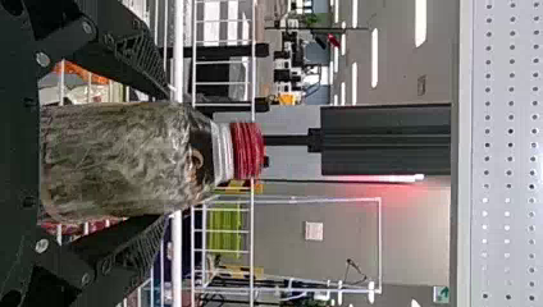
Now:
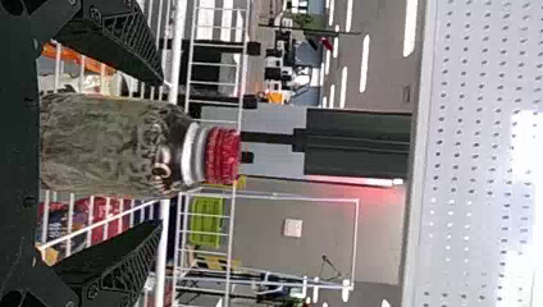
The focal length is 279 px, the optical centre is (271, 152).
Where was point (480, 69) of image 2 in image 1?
[535, 42]
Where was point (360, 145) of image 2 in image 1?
[380, 141]
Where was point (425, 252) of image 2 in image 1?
[481, 263]
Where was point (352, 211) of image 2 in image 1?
[375, 211]
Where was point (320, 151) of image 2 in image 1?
[338, 150]
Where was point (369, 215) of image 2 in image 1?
[393, 213]
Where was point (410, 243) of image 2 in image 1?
[462, 253]
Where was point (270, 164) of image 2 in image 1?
[287, 166]
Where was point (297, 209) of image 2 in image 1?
[317, 211]
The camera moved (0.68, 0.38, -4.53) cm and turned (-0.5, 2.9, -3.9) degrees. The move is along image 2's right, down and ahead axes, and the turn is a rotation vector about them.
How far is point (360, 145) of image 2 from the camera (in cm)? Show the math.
In image 1: (380, 141)
Lens distortion: small
With the camera's turn undone = (380, 141) rotated by (0.5, -2.9, 3.9) degrees = (365, 146)
Disparity in x = 365 - 360 = 5 px, too small to triangulate
Depth by eye ≈ 127.5 cm
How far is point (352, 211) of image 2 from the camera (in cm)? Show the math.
In image 1: (375, 211)
Lens distortion: small
With the camera's turn undone = (375, 211) rotated by (0.5, -2.9, 3.9) degrees = (355, 214)
Disparity in x = 355 - 352 = 3 px, too small to triangulate
Depth by eye ≈ 193.4 cm
